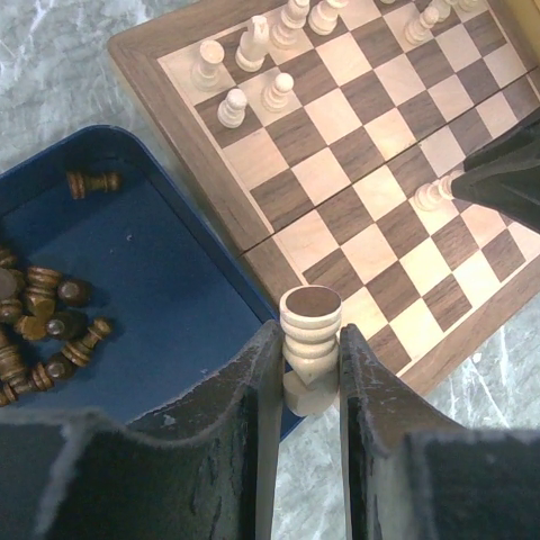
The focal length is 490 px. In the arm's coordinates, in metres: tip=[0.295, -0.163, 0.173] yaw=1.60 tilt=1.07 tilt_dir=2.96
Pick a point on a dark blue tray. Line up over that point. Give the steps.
Dark blue tray: pixel (150, 246)
Where the gripper would land: (228, 335)
Gap right in the picture ≈ -0.049 m
Gap up in the picture ≈ 0.052 m
Picture right, in the arm's axes = (cos(yaw), sin(yaw)) = (cos(1.60), sin(1.60)) = (-0.029, 1.000)
Picture up, in the arm's axes = (-sin(yaw), cos(yaw)) = (-1.000, -0.029)
Move = gap right × picture right + gap up × picture up = -0.049 × (-0.029, 1.000) + 0.052 × (-1.000, -0.029) = (-0.051, -0.051) m
New position = tip + move = (0.295, -0.163) + (-0.051, -0.051) = (0.244, -0.214) m
Distance to move = √((-0.051)² + (-0.051)²) = 0.072 m
Lined up already (within 0.02 m)? 0.072 ≥ 0.02, so no
